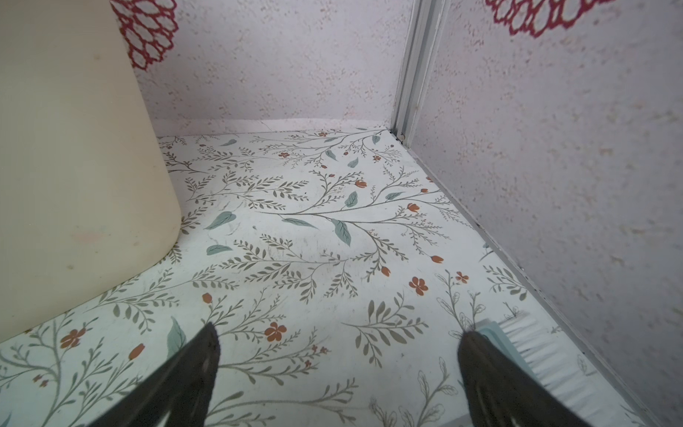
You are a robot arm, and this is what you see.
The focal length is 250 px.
What's the straight distance from the spot at pixel (99, 93) over to the spot at pixel (588, 77)?
[1] 15 in
[2] 21 in
[1] 15 in
What depth would a depth sensor at the camera report for the spot at pixel (554, 41)?
[1] 6 in
[2] 23 in
[3] 15 in
[4] 10 in
[4] 10 in
Check whether the spot at pixel (567, 295) lies at a greater depth than the spot at pixel (612, 121).
[1] No
[2] Yes
[2] Yes
